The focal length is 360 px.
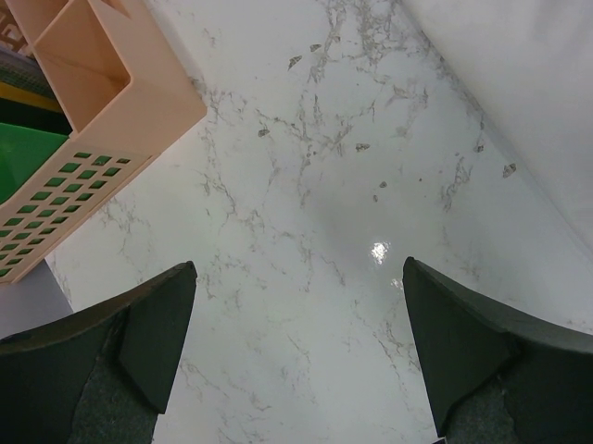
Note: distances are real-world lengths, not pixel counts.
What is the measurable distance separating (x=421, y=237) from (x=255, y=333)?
164 millimetres

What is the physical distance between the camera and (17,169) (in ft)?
0.864

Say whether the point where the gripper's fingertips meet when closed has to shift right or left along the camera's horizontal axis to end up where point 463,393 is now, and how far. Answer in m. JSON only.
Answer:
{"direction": "right", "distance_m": 0.044}

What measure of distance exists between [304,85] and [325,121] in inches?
1.39

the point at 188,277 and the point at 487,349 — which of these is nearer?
the point at 487,349

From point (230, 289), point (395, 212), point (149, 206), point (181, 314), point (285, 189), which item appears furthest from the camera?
point (149, 206)

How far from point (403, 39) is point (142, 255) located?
301 millimetres

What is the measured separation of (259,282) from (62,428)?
247 millimetres

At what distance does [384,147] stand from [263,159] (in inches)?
4.00

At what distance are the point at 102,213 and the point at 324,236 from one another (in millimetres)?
237

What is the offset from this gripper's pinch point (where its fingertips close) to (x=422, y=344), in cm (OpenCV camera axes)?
(4.4, 2.4, -2.4)

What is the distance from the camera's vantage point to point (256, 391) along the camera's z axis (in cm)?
32.3

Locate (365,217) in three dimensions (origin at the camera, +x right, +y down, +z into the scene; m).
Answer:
(0.050, -0.004, 0.283)

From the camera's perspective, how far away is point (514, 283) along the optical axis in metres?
0.251

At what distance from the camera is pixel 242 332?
324 mm

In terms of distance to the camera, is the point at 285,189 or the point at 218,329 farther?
the point at 218,329

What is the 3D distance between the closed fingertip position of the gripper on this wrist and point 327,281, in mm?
151

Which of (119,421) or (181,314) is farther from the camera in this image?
(181,314)

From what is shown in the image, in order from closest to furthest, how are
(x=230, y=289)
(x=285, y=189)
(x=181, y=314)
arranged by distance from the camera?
1. (x=181, y=314)
2. (x=285, y=189)
3. (x=230, y=289)

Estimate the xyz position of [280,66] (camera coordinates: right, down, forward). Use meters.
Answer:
(-0.018, -0.131, 0.300)

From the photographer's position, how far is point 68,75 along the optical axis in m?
0.284

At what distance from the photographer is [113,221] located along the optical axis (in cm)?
36.7

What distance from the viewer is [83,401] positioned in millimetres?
73

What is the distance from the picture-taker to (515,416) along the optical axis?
7.2 centimetres

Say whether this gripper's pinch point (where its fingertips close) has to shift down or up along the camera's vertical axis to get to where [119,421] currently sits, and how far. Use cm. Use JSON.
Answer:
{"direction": "down", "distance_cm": 3.0}

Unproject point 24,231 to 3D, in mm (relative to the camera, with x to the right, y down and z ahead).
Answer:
(-261, 8, 337)

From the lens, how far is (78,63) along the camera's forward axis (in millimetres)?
300
